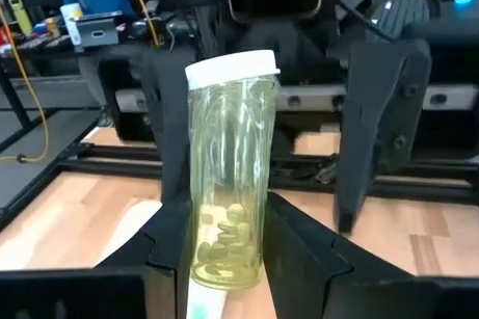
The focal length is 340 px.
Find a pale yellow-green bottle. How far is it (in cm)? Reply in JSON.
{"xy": [229, 169], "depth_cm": 9.6}
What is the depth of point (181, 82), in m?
0.162
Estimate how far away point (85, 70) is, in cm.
276.8
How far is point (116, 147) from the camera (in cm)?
72.7
